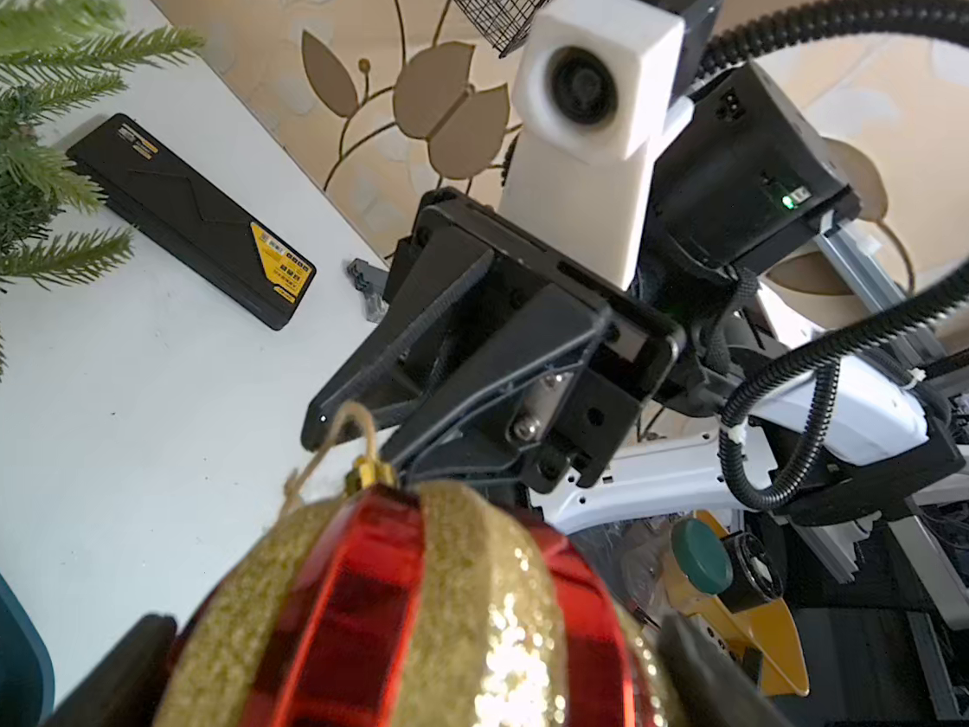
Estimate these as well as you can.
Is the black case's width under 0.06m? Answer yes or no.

no

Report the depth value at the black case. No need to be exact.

about 0.58m

